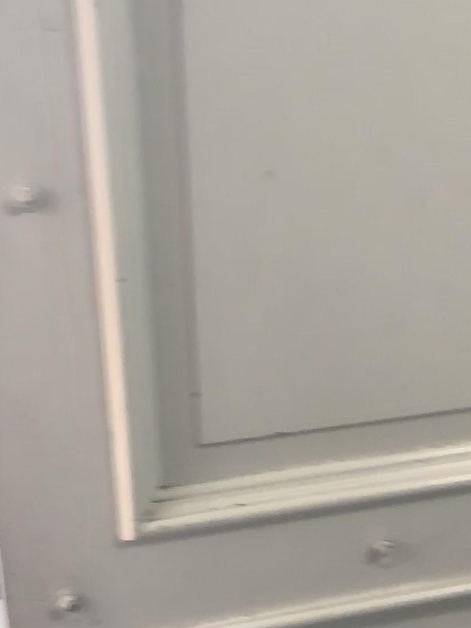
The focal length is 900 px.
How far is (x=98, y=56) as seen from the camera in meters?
0.77

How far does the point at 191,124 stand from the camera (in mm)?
825

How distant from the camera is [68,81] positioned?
2.55ft

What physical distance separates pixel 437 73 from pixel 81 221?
1.19ft

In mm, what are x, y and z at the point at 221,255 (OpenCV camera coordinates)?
(-14, -55, 863)

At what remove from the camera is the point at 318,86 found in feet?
2.77

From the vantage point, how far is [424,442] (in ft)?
3.24

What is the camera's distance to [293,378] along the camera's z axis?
916 millimetres

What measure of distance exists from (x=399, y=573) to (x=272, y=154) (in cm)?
49

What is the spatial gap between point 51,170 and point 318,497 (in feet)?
1.40

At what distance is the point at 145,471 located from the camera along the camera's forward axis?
89 cm

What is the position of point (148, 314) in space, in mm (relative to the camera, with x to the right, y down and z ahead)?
(-83, 1, 865)

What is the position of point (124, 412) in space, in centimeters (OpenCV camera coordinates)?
(-11, 9, 85)

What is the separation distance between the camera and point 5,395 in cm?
83

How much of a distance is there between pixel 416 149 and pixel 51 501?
1.62ft

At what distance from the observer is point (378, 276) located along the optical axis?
91 centimetres
